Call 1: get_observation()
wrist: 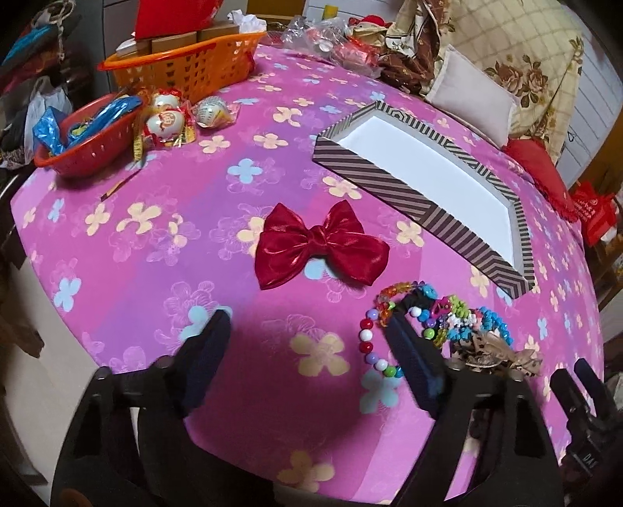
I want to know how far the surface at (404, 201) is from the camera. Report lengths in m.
0.243
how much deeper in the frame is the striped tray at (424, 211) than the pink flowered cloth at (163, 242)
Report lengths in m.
0.049
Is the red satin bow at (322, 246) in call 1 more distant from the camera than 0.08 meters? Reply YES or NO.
YES
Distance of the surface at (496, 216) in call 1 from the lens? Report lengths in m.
0.312
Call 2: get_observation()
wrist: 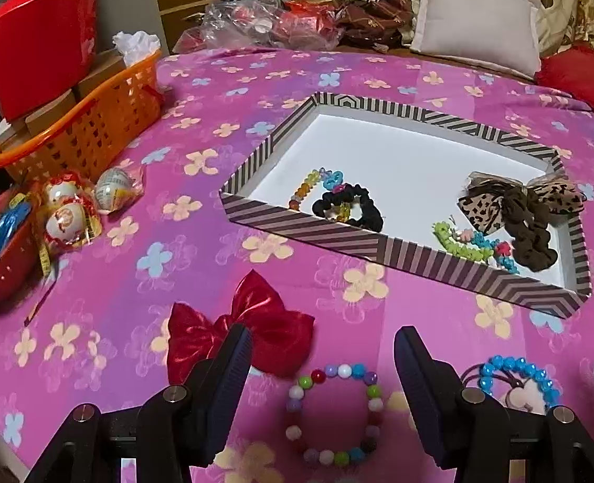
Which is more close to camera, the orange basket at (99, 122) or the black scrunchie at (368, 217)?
black scrunchie
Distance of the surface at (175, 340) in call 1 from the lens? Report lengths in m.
0.147
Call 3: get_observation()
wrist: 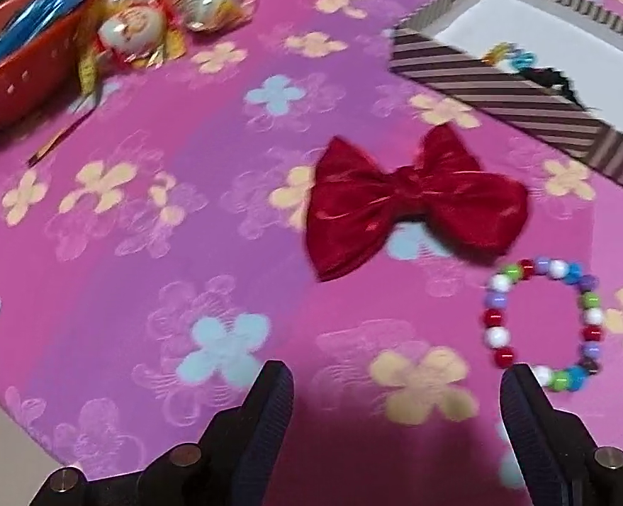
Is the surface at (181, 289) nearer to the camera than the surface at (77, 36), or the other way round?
surface at (181, 289)
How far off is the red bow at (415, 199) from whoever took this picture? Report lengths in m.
0.197
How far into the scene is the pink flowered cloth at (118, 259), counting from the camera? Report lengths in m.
0.206
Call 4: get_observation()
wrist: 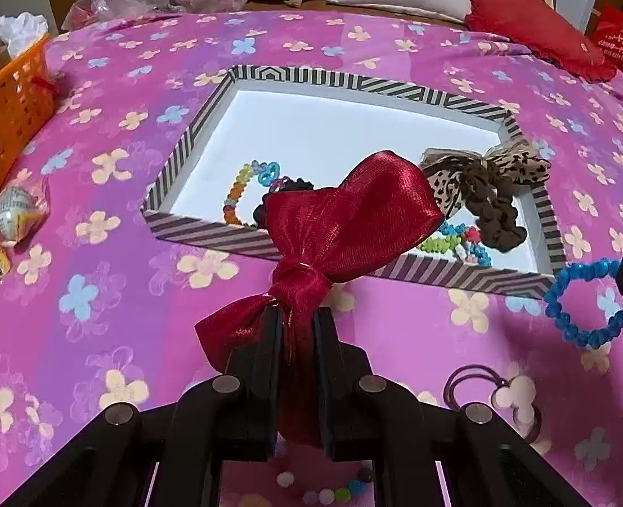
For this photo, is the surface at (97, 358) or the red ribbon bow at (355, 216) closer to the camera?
red ribbon bow at (355, 216)
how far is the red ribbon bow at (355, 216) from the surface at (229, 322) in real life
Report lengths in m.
0.063
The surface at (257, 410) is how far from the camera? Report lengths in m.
0.075
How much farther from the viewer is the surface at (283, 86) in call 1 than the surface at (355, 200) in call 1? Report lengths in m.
0.153
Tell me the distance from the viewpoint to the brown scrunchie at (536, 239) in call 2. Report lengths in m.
0.231
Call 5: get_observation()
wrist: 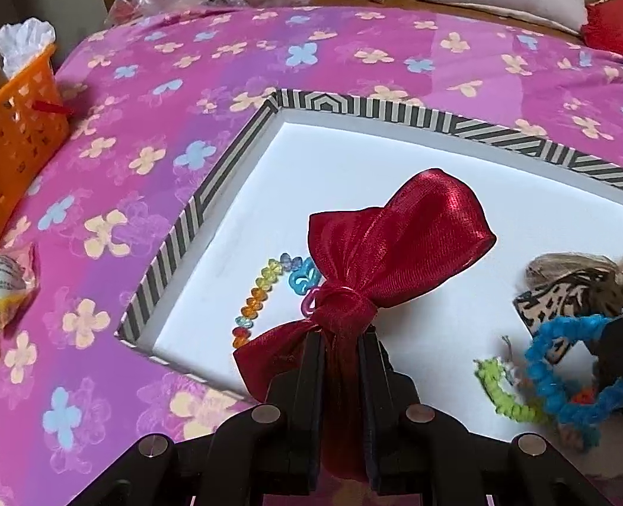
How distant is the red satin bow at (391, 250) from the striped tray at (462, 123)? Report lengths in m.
0.177
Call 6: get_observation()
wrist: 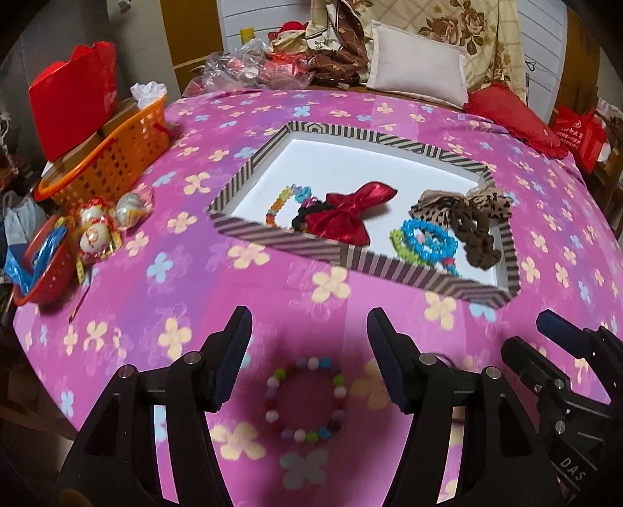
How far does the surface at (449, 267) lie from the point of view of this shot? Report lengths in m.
0.203
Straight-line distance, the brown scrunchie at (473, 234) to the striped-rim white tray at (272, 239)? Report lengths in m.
0.218
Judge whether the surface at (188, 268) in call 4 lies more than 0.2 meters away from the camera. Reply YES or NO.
YES
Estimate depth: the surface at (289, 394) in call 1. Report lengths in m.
0.144
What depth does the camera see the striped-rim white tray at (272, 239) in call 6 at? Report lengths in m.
0.230
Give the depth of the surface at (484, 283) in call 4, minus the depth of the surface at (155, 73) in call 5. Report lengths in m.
-0.181
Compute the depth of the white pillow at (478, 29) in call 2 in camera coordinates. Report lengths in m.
0.668
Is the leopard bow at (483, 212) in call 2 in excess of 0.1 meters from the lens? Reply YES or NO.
YES
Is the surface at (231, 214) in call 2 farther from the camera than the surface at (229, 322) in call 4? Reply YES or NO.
YES
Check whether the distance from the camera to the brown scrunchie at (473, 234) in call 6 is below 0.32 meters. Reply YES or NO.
YES
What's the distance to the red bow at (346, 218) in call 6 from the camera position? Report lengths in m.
0.229
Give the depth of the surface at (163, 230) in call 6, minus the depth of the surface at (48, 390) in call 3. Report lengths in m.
0.105
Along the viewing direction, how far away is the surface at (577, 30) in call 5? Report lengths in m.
0.521
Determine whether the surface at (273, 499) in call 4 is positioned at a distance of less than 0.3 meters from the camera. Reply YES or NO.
YES
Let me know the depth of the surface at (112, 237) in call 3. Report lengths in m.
0.214
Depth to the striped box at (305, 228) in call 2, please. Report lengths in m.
0.261
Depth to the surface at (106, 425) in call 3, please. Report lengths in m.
0.162
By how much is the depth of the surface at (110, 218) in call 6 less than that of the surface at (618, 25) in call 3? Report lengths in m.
0.051
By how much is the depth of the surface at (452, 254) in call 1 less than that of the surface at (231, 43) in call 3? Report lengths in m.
0.070
